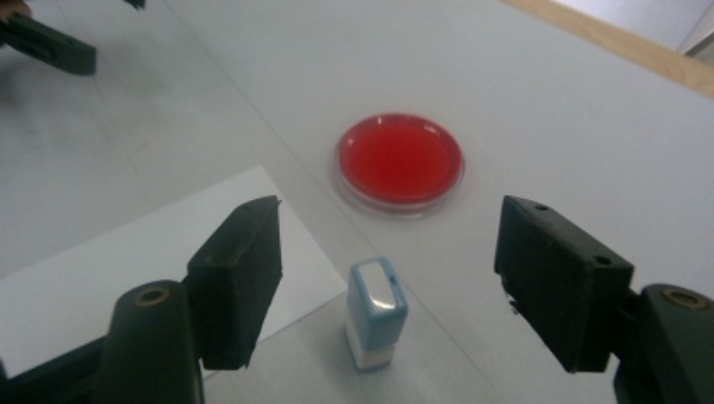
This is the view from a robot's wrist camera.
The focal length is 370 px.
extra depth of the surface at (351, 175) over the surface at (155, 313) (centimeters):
15.6
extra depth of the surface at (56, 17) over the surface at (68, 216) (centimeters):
14.4
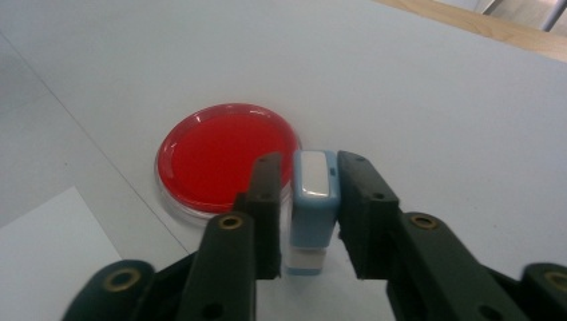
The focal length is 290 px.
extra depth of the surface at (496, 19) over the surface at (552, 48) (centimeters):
4.5
